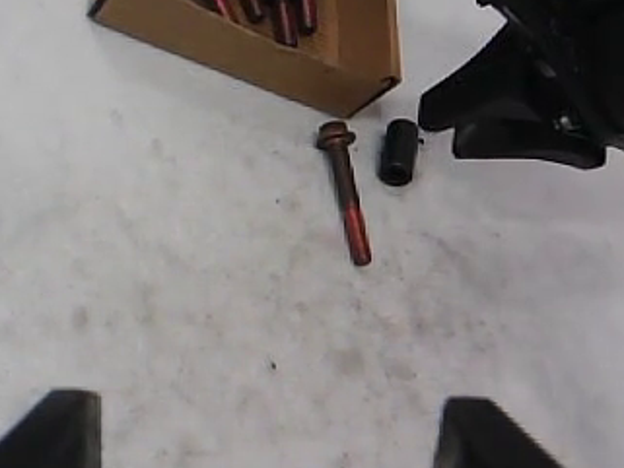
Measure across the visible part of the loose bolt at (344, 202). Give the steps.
Actual span ≈ 7.2 cm
Opposite edges: (332, 120), (353, 263)
Span in pixels = √((353 - 332)² + (263 - 120)²) = 145 px
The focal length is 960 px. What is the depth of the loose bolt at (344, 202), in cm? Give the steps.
Depth = focal length · actual span / span in pixels = 960 · 7.2 / 145 = 47.7 cm
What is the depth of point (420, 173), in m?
0.518
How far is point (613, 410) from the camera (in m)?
0.509
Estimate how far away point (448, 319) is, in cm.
47.6
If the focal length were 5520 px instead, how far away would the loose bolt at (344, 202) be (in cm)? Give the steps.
Depth = focal length · actual span / span in pixels = 5520 · 7.2 / 145 = 274.1 cm
